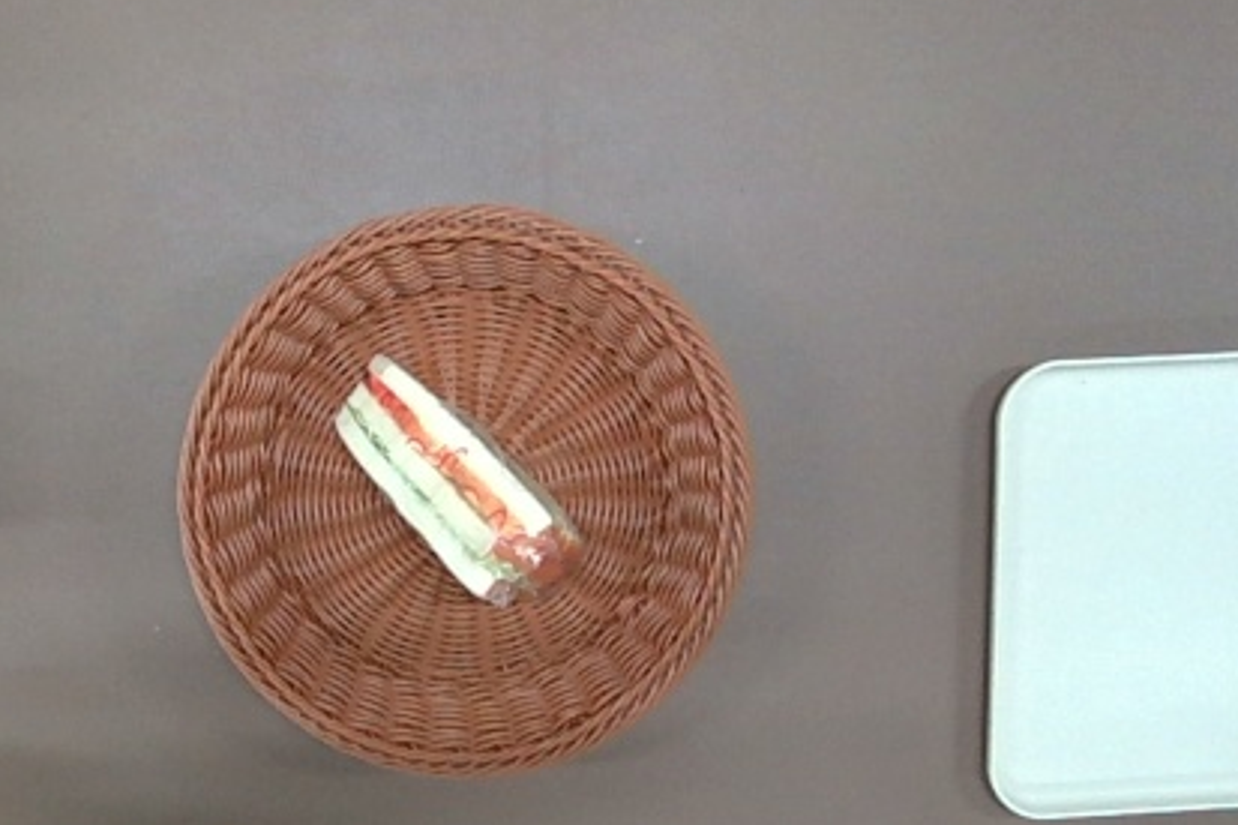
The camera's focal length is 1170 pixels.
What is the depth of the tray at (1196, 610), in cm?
65.6
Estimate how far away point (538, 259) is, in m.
0.571
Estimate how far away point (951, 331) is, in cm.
61.4
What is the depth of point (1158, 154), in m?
0.601
